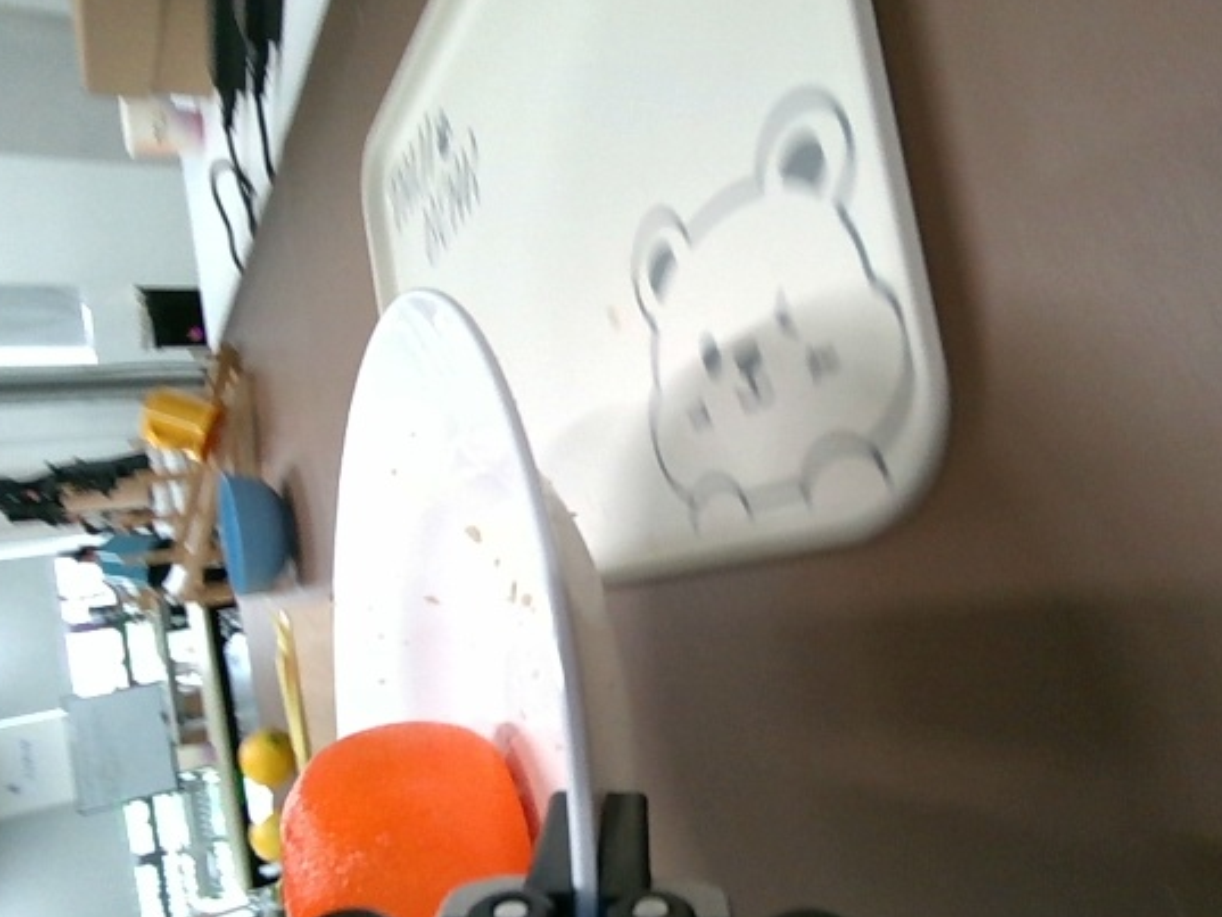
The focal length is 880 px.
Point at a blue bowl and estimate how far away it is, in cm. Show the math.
Position in the image: (256, 529)
Edge pixels: (254, 478), (254, 592)
Size in the image = 592 - 478 = 114 px
Actual size ≈ 11.7 cm
Distance from the camera = focal length × actual size / size in the image = 880 × 11.7 / 114 = 90.3 cm
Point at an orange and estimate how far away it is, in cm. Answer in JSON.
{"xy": [401, 813], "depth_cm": 19.8}
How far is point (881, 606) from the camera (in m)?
0.223
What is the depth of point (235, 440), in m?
1.023
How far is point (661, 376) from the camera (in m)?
0.289
